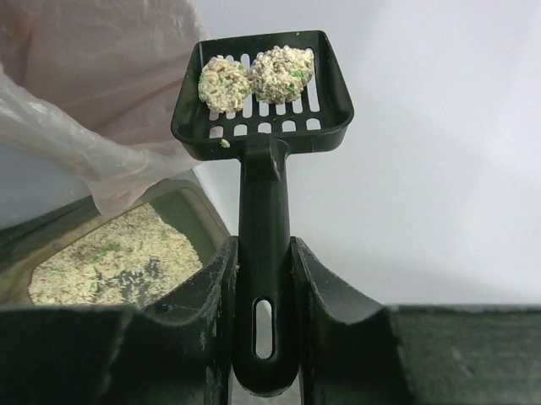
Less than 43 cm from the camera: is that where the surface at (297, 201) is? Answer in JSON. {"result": false}
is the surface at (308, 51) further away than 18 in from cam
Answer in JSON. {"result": false}
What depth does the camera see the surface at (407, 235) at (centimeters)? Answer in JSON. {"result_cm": 63.8}
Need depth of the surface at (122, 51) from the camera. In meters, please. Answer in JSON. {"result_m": 0.345}
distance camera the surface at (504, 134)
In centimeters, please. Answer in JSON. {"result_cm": 52.3}
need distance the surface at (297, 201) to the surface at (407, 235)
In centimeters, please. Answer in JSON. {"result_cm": 22.4}
